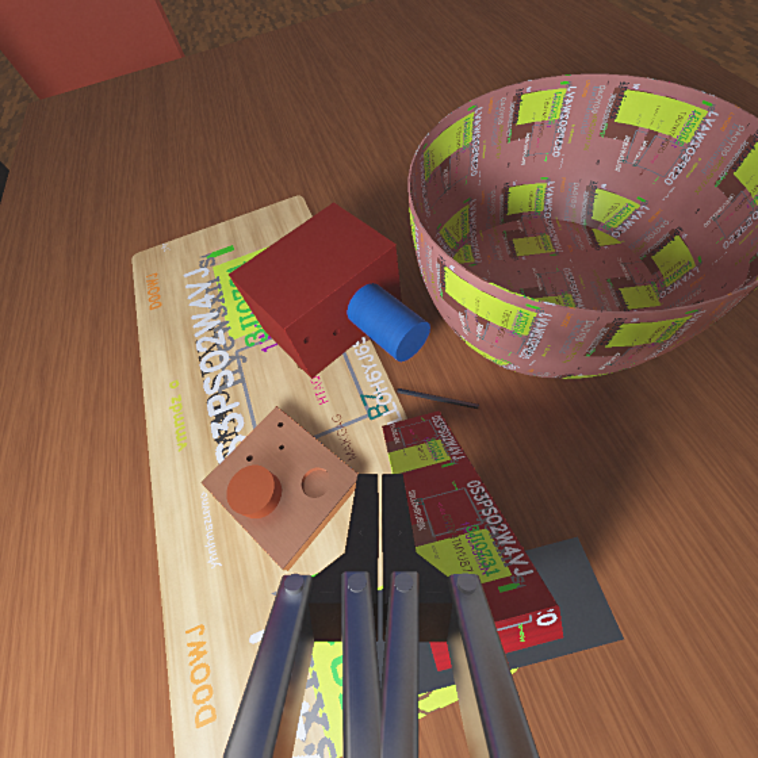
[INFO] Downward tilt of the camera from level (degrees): 60 deg
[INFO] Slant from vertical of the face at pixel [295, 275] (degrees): 90 deg
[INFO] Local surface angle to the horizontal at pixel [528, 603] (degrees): 42 deg
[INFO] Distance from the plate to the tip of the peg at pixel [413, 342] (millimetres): 56 millimeters
